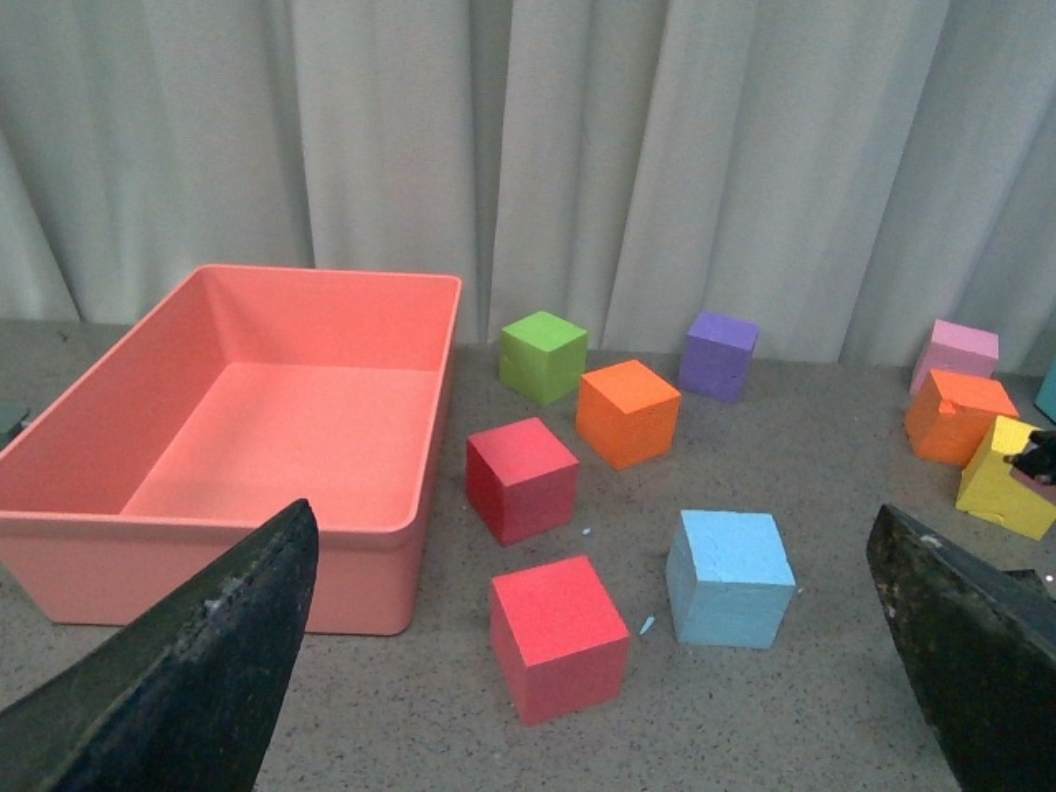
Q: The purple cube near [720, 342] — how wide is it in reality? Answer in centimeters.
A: 6.1 cm
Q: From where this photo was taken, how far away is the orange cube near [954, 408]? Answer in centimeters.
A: 57.3 cm
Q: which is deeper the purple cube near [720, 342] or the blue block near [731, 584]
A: the purple cube
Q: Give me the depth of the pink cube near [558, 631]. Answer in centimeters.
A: 35.2 cm
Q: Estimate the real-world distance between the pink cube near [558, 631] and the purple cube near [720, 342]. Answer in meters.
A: 0.377 m
